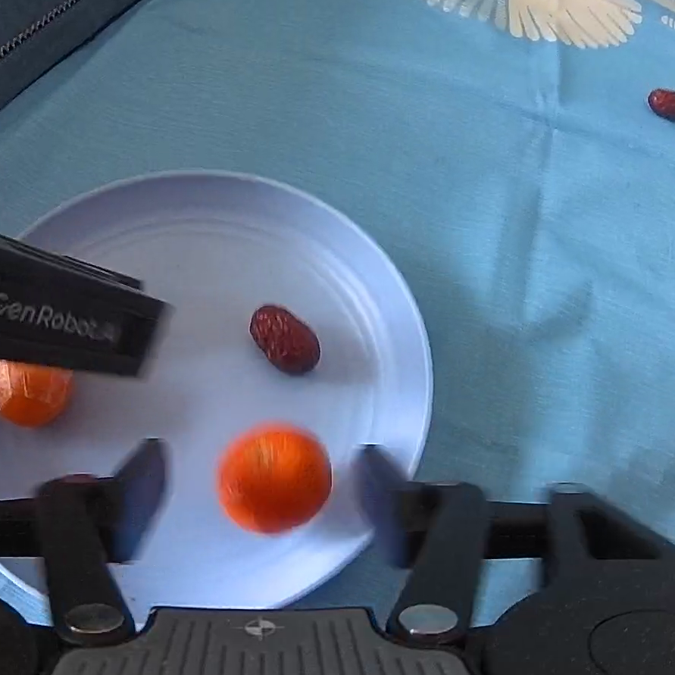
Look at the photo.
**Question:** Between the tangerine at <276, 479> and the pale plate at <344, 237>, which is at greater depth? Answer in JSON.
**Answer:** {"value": "pale plate"}

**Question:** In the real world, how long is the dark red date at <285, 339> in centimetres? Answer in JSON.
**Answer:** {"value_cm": 3.2}

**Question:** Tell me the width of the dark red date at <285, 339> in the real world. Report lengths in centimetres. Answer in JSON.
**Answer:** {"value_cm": 2.1}

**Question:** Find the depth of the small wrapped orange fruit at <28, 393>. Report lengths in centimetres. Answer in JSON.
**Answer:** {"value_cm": 20.1}

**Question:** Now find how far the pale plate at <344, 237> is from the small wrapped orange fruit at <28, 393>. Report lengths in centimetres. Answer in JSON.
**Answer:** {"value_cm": 14.3}

